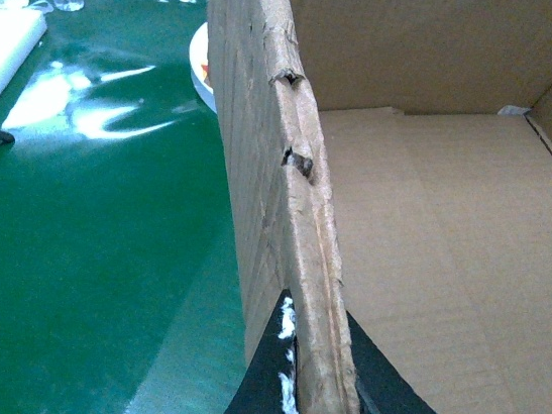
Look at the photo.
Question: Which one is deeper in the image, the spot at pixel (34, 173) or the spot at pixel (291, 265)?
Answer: spot at pixel (34, 173)

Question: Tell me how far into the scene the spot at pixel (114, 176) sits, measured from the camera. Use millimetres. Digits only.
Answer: 528

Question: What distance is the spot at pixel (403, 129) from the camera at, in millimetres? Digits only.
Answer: 361

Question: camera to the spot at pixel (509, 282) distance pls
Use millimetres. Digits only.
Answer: 290

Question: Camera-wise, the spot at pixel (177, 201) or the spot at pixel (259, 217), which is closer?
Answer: spot at pixel (259, 217)

